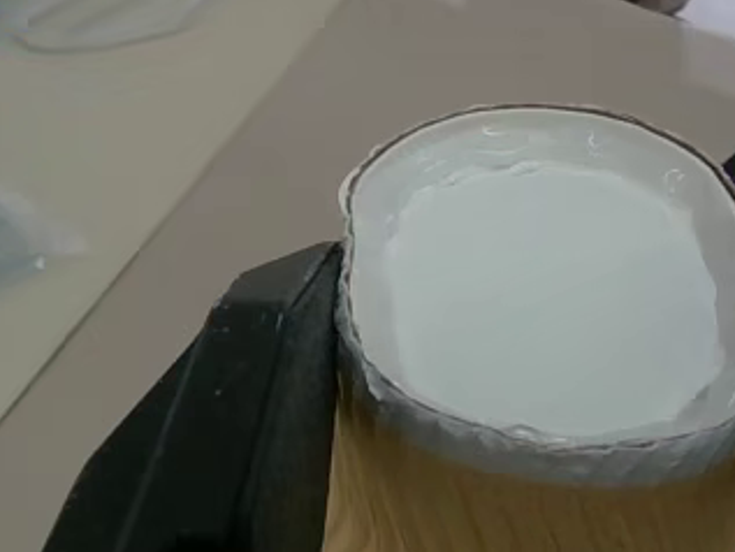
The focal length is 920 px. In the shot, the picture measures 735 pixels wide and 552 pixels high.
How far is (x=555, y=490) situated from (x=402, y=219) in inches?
1.47

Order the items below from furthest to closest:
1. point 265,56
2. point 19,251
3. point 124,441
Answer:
point 265,56 → point 19,251 → point 124,441

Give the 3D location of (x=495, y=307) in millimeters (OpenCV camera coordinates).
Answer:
(13, 3, 95)

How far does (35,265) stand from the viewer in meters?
0.408

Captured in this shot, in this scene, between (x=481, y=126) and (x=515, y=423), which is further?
(x=481, y=126)

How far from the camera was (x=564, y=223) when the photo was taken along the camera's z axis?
0.105 meters

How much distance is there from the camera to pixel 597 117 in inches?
4.52

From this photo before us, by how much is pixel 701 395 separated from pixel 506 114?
0.048 m

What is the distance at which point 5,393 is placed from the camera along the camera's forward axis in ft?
1.176

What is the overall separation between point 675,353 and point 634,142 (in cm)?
3.4

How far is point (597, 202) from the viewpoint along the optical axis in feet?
0.350

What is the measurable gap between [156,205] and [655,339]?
387 millimetres

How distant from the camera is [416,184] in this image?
110 mm

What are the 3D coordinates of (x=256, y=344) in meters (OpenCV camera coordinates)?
(-0.009, 0.006, 0.079)

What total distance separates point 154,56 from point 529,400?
19.99 inches

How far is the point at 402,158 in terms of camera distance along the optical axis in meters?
0.113

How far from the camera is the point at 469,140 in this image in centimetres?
11.5

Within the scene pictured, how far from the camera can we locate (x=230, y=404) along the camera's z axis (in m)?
0.071

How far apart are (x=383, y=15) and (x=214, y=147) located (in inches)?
8.53

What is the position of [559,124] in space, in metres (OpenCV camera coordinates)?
(0.025, -0.020, 0.115)

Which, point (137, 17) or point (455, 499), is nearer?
point (455, 499)

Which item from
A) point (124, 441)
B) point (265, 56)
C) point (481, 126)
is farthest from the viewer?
point (265, 56)

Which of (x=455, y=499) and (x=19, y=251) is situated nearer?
(x=455, y=499)
